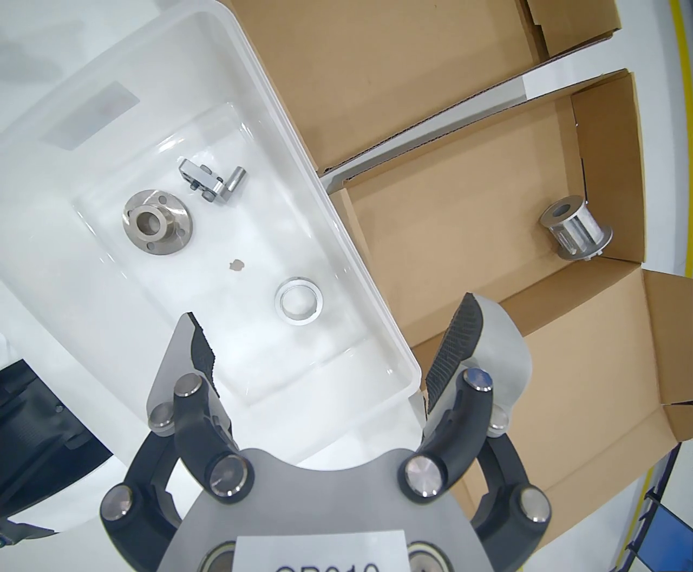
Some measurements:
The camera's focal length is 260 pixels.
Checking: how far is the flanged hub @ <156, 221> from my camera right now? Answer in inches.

8.6in, roughly.

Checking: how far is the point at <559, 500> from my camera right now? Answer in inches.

11.4in, roughly.

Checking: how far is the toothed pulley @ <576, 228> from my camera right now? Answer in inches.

10.4in, roughly.

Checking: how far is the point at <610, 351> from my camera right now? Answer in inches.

11.2in, roughly.

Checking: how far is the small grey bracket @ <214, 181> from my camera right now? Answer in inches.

8.5in, roughly.

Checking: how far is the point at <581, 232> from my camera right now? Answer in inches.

10.5in, roughly.

